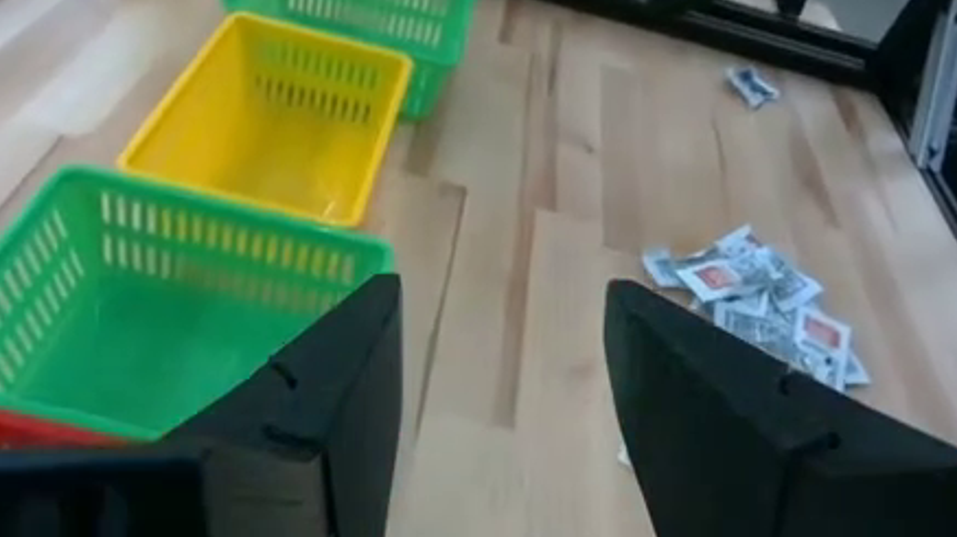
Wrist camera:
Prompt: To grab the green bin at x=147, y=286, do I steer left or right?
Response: Left

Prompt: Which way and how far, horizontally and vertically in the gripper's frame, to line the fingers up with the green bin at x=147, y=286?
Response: 6.1 inches left, then 4.1 inches down

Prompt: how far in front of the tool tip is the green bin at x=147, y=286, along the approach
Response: 8.0 inches

